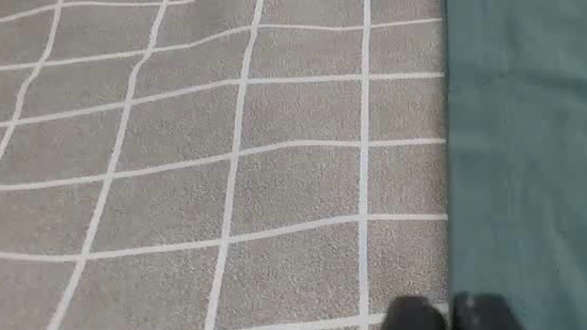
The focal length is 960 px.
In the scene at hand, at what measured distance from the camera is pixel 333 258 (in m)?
0.314

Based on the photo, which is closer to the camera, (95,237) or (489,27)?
(95,237)

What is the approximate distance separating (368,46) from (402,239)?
0.376 feet

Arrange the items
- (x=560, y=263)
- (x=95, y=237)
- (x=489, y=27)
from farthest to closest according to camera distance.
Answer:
(x=489, y=27) > (x=95, y=237) > (x=560, y=263)

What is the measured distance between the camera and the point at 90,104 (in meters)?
0.406

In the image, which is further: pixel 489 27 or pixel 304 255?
pixel 489 27

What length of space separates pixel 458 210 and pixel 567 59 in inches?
3.63

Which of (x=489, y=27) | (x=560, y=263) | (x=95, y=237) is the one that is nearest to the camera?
(x=560, y=263)

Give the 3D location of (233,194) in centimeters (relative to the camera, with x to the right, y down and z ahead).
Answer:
(-2.1, 1.0, 34.7)

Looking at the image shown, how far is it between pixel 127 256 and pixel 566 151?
0.154 metres

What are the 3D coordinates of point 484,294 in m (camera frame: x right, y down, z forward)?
(0.058, 0.039, 0.289)

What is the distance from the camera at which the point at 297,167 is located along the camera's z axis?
1.153 ft

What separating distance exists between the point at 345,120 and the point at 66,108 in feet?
0.387

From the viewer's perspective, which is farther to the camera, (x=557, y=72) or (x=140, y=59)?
(x=140, y=59)

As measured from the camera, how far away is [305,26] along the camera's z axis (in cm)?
41.9

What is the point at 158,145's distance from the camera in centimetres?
37.6

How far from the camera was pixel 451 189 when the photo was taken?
326 millimetres

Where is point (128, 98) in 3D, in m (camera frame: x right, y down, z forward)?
(-0.066, -0.027, 0.405)

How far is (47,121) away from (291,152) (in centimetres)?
10.7

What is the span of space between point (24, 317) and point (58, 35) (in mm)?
169

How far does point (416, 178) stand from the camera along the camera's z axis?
334mm

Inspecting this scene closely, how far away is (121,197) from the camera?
0.359 metres

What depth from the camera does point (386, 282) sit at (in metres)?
0.302
